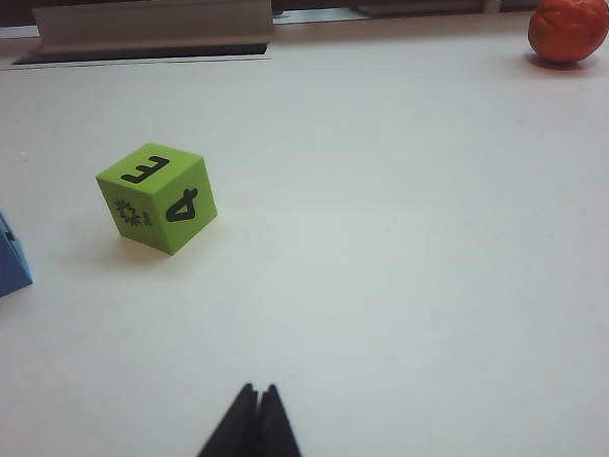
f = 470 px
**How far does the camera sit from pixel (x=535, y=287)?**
270 mm

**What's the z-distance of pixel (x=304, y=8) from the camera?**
693 mm

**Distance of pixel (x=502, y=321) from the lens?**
253 mm

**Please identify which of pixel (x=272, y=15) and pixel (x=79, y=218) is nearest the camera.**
Pixel (x=79, y=218)

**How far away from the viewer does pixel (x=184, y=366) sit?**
246 mm

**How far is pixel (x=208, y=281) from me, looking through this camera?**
293 mm

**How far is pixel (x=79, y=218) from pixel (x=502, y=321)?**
304 mm

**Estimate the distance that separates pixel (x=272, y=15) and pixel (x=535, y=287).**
610 mm

